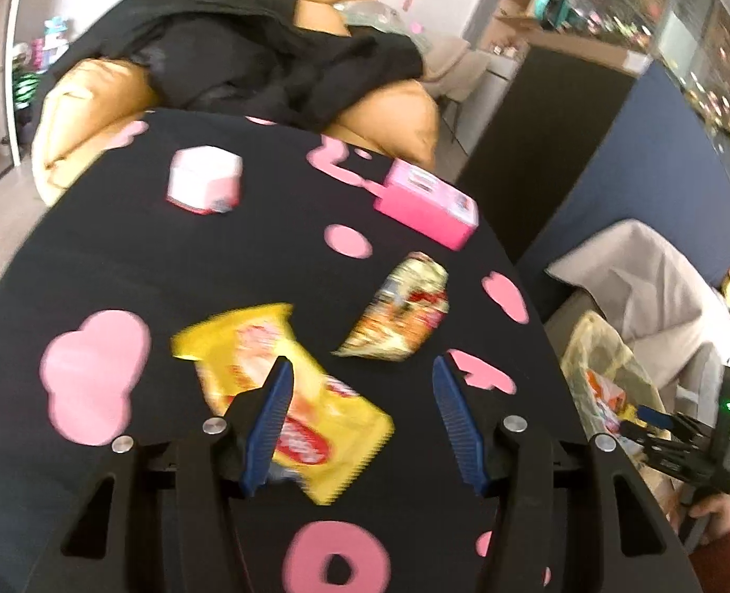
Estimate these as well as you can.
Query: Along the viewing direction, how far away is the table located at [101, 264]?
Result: The depth of the table located at [101, 264] is 7.0 inches.
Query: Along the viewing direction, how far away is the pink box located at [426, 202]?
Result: The depth of the pink box located at [426, 202] is 13.4 inches.
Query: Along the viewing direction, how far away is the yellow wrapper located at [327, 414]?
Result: The depth of the yellow wrapper located at [327, 414] is 6.8 inches.
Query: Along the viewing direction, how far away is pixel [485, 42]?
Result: The depth of pixel [485, 42] is 96.6 inches.
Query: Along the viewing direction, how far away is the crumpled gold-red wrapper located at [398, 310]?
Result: The depth of the crumpled gold-red wrapper located at [398, 310] is 9.2 inches.
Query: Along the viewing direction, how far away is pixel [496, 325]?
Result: The depth of pixel [496, 325] is 12.4 inches.
